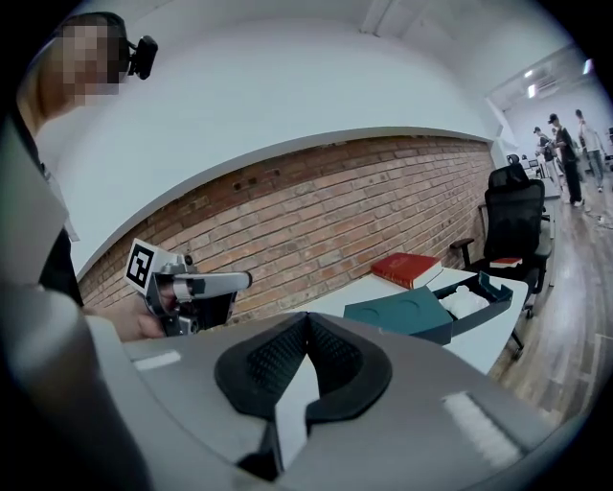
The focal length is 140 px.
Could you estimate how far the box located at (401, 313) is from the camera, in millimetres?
282mm.
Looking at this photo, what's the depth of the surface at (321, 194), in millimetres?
666mm.
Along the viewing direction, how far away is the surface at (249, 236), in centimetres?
62.5cm.
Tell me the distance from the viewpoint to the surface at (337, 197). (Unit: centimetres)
67.8cm.
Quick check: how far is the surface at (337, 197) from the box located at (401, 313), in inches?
21.9in.
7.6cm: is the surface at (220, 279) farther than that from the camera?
Yes.
